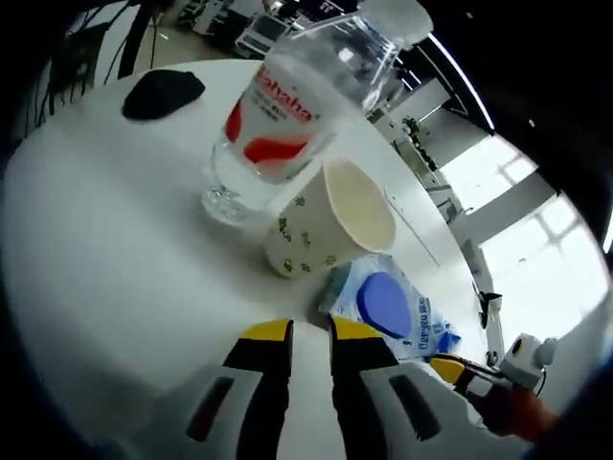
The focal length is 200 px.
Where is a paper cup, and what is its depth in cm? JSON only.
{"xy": [339, 220], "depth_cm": 9.1}
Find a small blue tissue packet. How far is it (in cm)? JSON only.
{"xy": [369, 291], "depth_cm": 19.7}
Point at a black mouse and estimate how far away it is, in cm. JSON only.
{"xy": [169, 96], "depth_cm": 12.8}
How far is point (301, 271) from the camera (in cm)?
13.8
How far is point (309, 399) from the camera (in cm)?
11.4
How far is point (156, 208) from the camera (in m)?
0.110
